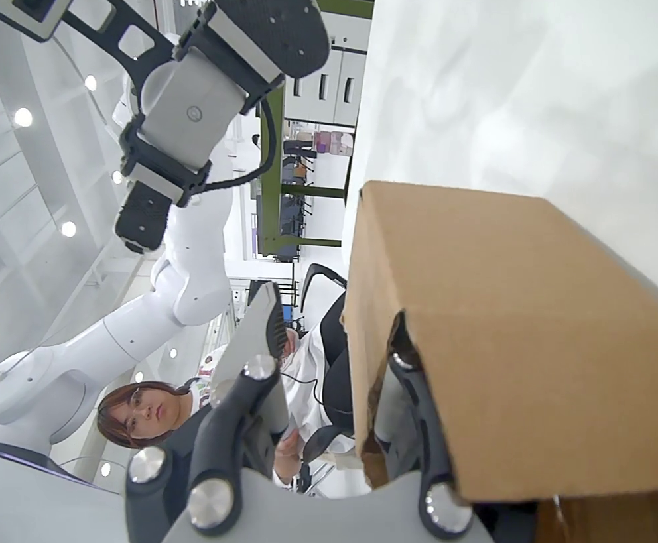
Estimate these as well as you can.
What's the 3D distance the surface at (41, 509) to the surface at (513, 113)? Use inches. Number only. 21.8
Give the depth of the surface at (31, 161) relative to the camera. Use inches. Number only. 157.5
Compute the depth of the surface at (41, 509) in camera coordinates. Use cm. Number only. 31.3
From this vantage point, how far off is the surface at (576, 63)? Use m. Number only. 0.114
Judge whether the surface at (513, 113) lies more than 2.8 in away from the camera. Yes
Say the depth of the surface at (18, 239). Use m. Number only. 3.926
